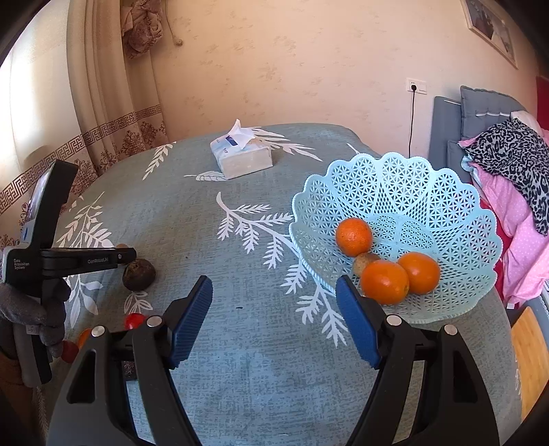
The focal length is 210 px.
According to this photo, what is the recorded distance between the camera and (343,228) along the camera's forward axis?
7.44 inches

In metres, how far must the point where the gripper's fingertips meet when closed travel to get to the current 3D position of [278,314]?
0.054

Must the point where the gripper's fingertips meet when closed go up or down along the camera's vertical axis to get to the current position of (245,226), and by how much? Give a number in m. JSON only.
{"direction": "up", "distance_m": 0.034}

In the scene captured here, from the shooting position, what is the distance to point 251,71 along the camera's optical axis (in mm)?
881

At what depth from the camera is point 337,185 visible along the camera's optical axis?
0.243 metres

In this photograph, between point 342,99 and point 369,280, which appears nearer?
point 369,280

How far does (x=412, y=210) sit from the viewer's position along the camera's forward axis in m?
0.220

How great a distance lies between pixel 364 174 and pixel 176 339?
261 mm

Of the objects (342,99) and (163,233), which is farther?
(342,99)

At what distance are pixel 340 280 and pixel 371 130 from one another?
4.200 ft

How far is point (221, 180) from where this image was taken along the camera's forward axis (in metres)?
0.355

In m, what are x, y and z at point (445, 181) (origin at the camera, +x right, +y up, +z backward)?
(0.210, 0.053, -0.186)

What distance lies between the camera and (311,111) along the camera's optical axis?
1025 millimetres

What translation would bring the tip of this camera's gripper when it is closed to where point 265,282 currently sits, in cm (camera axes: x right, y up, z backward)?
(-0.7, -1.8, -6.5)

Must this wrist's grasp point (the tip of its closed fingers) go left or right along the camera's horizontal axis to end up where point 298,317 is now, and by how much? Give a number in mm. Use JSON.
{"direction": "right", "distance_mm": 21}

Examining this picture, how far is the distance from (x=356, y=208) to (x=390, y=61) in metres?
1.245

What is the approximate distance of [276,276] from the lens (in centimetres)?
19.8

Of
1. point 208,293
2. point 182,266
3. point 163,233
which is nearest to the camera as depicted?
point 208,293

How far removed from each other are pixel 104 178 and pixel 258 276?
593 millimetres

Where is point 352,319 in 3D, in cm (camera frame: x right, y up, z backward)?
(3.8, -4.4, -8.7)

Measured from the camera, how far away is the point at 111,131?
58.0 cm

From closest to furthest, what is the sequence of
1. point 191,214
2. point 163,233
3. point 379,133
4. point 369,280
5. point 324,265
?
point 369,280 → point 324,265 → point 163,233 → point 191,214 → point 379,133

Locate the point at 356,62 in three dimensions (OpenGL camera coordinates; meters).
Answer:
(0.465, 0.898, -0.836)

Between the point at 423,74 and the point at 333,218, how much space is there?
143.2 centimetres

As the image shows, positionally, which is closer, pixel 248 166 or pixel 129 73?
pixel 248 166

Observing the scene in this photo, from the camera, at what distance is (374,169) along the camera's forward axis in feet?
0.794

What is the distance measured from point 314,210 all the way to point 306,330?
123 millimetres
